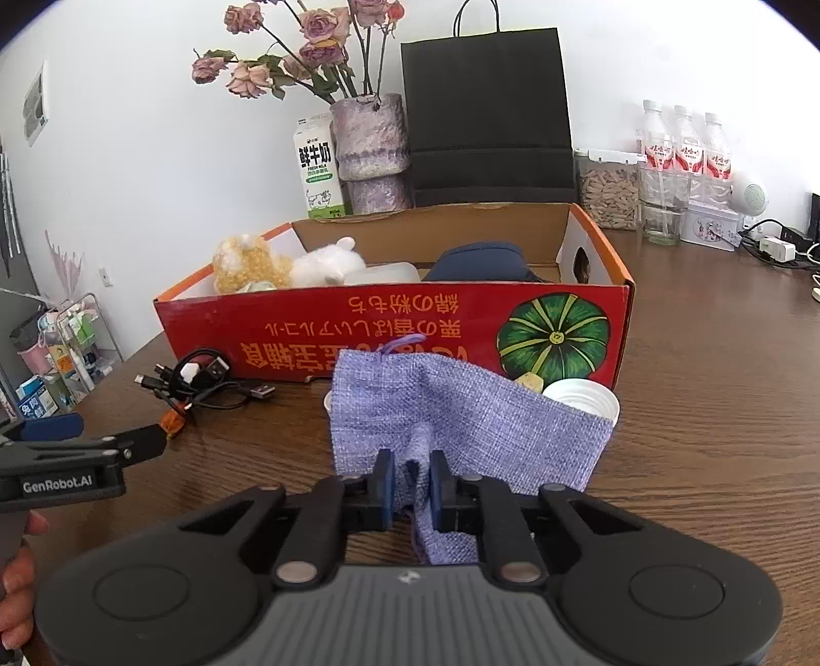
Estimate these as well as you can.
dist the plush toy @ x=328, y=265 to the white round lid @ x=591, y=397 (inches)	9.1
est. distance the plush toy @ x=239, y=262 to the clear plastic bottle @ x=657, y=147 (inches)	24.7
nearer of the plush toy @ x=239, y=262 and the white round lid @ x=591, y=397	white round lid
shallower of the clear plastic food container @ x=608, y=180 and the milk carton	clear plastic food container
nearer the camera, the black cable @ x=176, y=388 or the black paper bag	black cable
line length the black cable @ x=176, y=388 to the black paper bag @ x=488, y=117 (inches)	21.5
